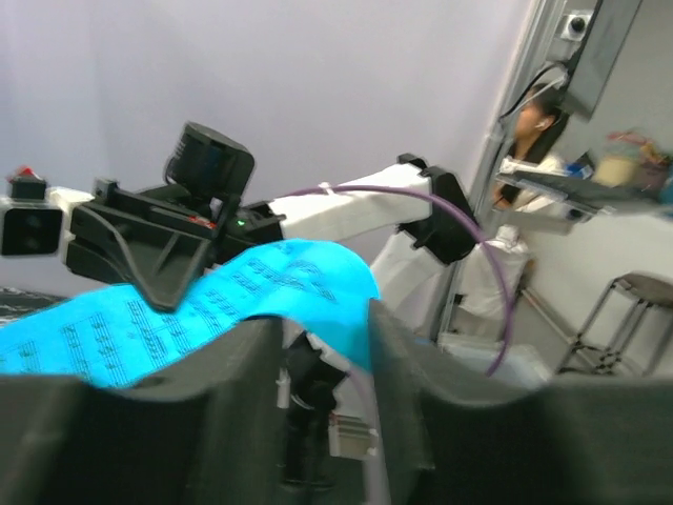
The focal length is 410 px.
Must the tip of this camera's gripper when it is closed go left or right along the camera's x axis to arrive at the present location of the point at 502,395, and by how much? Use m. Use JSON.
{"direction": "right", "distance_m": 0.029}

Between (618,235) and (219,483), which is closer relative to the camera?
(219,483)

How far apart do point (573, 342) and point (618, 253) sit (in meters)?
0.60

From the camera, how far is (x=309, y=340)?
563 mm

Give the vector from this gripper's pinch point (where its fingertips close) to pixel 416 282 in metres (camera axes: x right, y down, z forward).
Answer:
(0.115, 0.016, 0.378)

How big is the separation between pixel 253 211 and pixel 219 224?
5.4cm

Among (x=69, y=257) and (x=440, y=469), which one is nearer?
(x=440, y=469)

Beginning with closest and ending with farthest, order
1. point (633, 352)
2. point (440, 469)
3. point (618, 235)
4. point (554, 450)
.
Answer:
1. point (554, 450)
2. point (440, 469)
3. point (633, 352)
4. point (618, 235)

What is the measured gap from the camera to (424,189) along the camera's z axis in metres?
0.46

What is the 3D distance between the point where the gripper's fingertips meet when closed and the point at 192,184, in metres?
0.27

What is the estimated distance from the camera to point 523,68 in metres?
0.67

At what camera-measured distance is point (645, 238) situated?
2.31m

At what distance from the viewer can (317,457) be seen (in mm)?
565

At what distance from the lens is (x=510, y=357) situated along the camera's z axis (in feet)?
3.06

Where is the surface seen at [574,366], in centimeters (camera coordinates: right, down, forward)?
(146.3, 65.9, 242.5)

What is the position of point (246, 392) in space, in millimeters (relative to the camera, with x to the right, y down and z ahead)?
(-20, 33, 99)

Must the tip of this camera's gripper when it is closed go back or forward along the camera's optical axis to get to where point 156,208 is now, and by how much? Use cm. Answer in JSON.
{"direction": "forward", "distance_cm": 16.0}

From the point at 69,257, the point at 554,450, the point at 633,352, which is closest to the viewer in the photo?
the point at 554,450

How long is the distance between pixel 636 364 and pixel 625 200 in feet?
6.68

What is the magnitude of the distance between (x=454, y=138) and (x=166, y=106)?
495 mm

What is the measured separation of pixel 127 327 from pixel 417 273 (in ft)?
1.22

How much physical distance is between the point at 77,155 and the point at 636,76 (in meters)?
3.33

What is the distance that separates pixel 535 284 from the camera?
3.11 meters

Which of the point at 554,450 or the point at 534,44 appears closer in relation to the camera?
the point at 554,450

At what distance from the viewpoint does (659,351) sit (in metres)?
2.07

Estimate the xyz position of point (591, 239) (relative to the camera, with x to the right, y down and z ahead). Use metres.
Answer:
(1.718, -0.108, 2.667)

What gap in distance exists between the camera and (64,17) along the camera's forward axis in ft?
2.00
